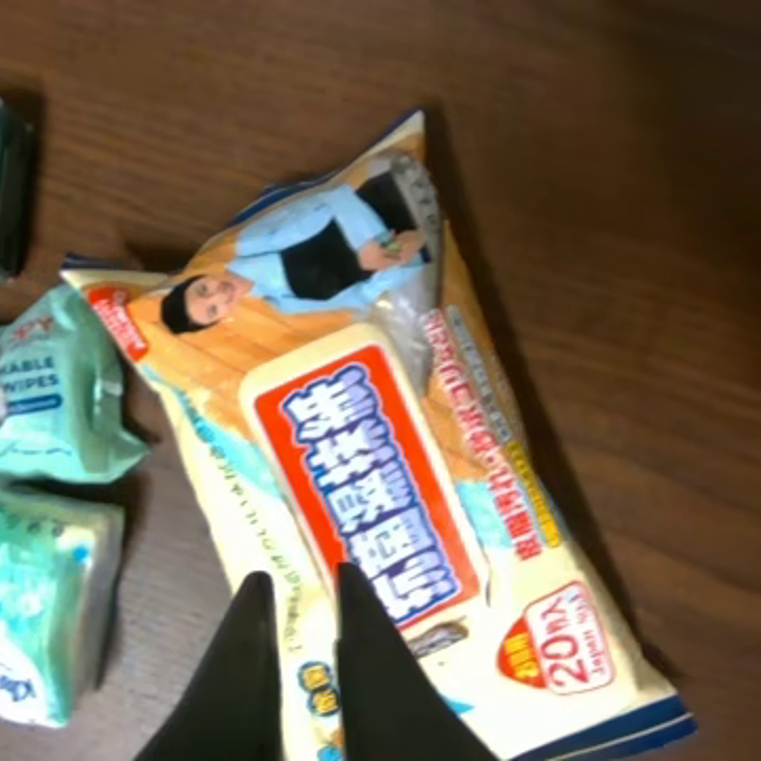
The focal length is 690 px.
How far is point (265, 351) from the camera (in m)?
0.205
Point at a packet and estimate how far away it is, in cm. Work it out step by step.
Location: (307, 347)
Endpoints: (226, 569), (523, 436)
Size in pixels = √((523 - 226)² + (569 - 436)²) = 325 px
True size ≈ 10.2 cm
Distance from the camera = focal length · true size / size in pixels = 690 · 10.2 / 325 = 21.7 cm
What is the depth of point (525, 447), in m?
0.215
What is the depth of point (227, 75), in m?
0.260
